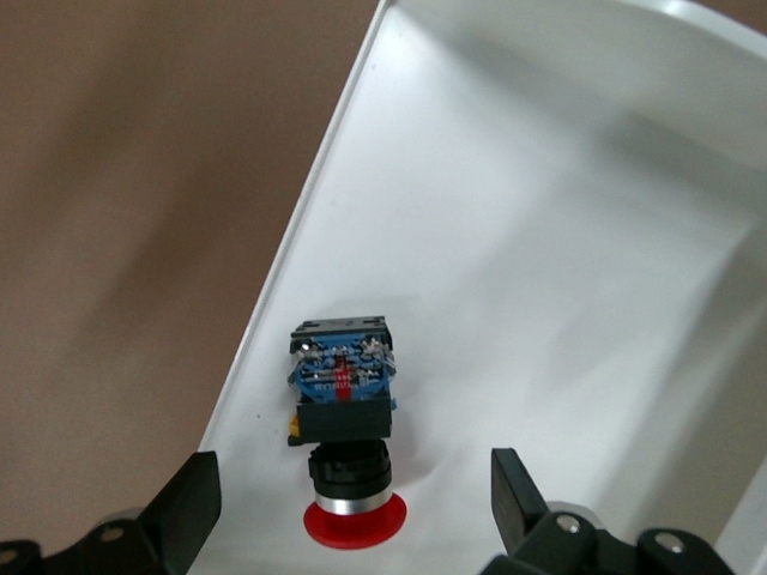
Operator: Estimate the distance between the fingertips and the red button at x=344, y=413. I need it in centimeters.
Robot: 1.6 cm
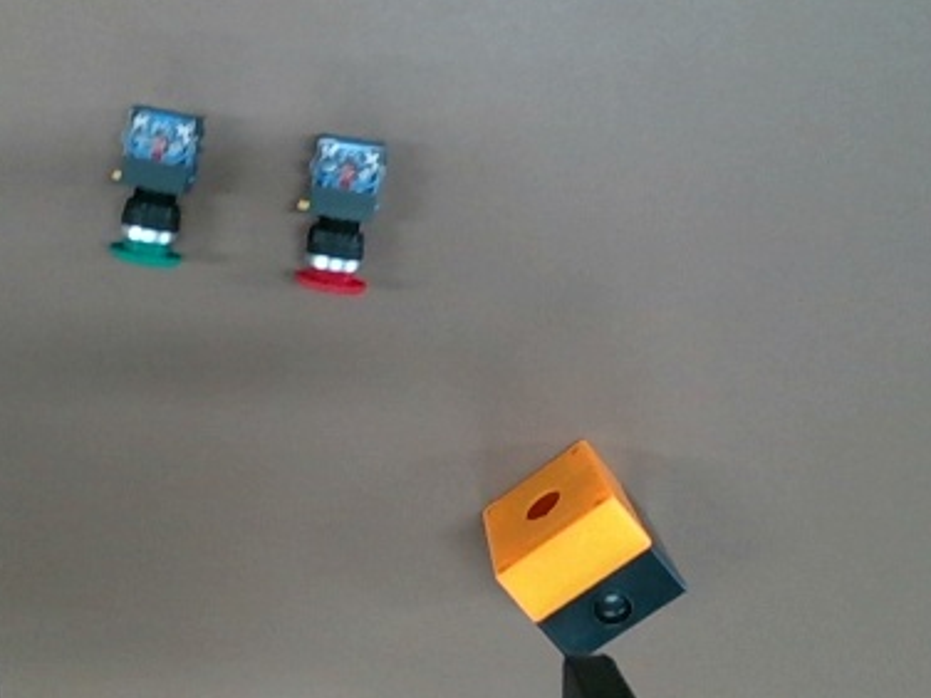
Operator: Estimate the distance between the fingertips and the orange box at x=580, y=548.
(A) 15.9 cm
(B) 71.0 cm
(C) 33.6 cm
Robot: (C) 33.6 cm
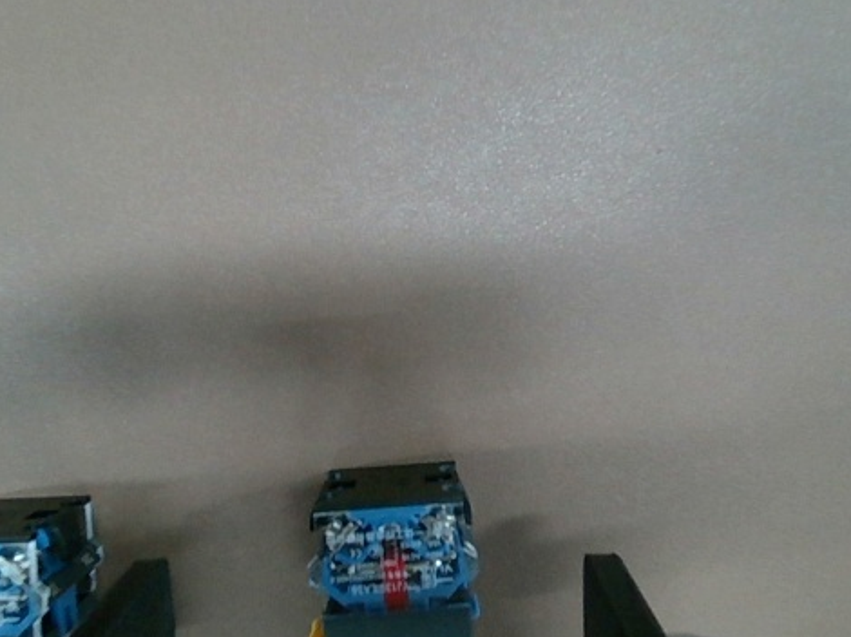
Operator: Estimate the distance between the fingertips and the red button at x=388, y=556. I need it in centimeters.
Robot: 1.0 cm
